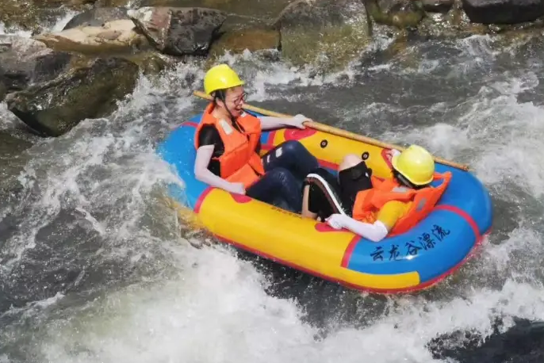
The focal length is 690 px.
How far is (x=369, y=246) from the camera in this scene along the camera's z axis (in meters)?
5.02

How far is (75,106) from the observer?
7.16 meters

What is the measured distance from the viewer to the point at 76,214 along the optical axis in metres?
6.17

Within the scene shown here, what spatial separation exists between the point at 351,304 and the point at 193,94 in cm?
320

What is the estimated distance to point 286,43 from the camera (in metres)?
8.17

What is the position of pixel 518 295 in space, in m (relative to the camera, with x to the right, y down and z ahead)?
(1.86, 0.86, 5.33)

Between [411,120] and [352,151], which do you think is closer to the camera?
[352,151]

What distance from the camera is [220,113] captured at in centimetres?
560

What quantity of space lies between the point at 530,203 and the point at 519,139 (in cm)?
95

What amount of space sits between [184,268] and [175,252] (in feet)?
0.58

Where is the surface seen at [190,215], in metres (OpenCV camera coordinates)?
(-0.66, 0.28, 5.56)

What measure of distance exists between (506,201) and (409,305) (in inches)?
60.0

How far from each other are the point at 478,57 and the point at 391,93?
1.28 meters

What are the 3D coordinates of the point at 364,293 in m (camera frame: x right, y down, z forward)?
(0.71, 0.87, 5.38)

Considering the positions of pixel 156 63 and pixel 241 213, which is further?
pixel 156 63

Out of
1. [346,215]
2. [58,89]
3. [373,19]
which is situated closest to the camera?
[346,215]

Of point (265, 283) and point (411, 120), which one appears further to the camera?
point (411, 120)

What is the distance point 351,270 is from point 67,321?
2190 millimetres

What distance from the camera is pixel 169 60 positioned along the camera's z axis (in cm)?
809

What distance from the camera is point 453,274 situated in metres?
5.39

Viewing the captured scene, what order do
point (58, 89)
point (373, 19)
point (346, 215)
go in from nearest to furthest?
point (346, 215) < point (58, 89) < point (373, 19)

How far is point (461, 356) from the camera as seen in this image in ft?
16.3

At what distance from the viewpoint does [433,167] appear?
16.3 feet
